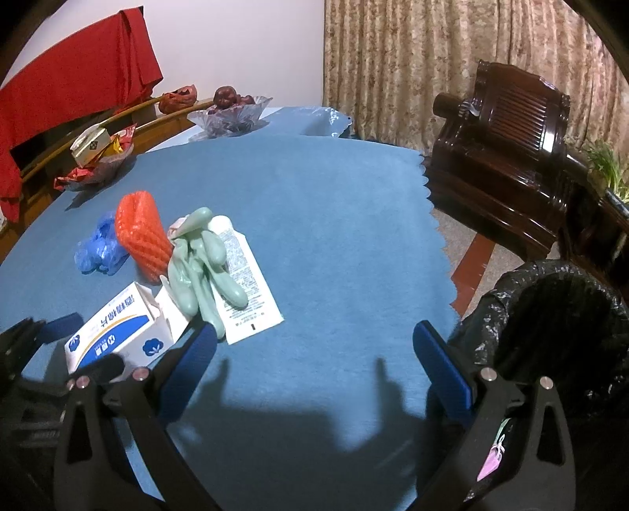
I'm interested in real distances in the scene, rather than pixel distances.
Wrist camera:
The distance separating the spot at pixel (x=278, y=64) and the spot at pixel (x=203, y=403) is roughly ninety-two inches.
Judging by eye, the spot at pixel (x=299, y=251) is nine inches from the camera.
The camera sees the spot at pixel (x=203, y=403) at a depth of five inches.
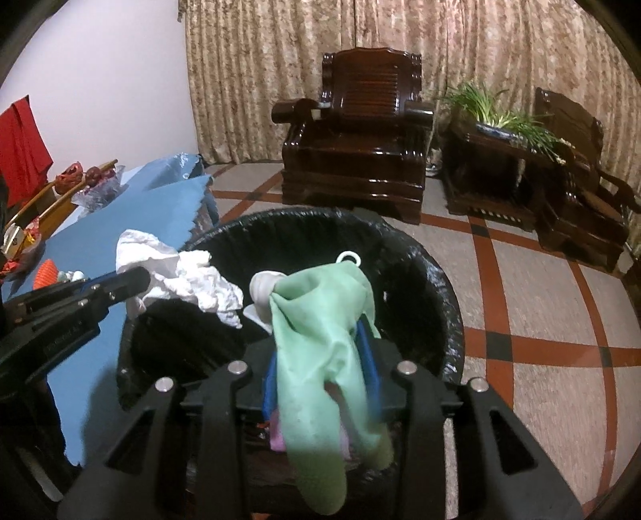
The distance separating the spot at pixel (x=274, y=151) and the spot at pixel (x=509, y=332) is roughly eighty-nine inches.
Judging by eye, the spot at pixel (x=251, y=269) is thirteen inches from the camera.
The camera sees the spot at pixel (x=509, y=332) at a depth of twenty-six inches.
